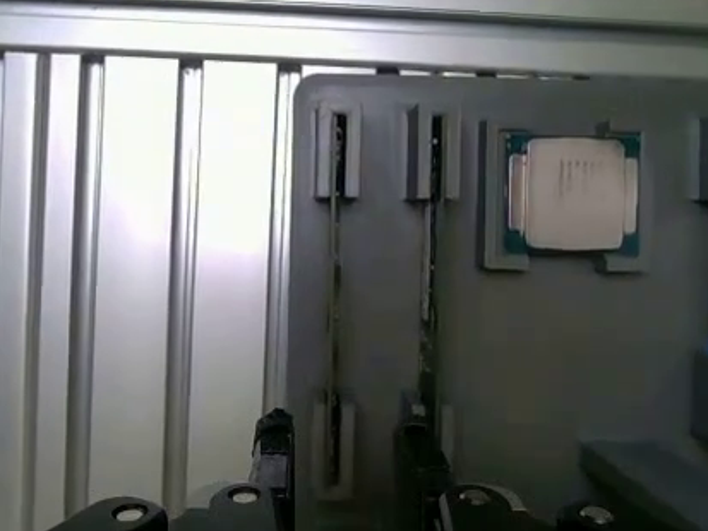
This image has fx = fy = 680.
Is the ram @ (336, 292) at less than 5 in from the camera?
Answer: no
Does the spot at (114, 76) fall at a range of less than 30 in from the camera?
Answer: yes
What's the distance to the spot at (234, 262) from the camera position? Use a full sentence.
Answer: The distance between the lens and the spot at (234, 262) is 10.5 in.
